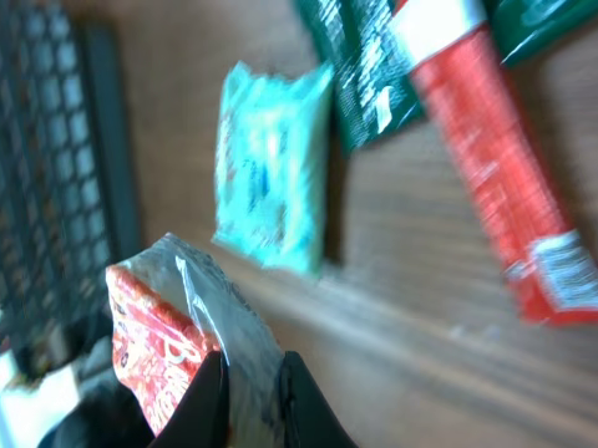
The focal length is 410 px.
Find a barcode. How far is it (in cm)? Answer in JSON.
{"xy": [572, 279], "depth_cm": 15.1}
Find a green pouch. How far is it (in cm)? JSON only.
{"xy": [348, 24], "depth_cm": 19.2}
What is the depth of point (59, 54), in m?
0.391
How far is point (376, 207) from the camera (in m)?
0.222
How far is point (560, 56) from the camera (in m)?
0.145
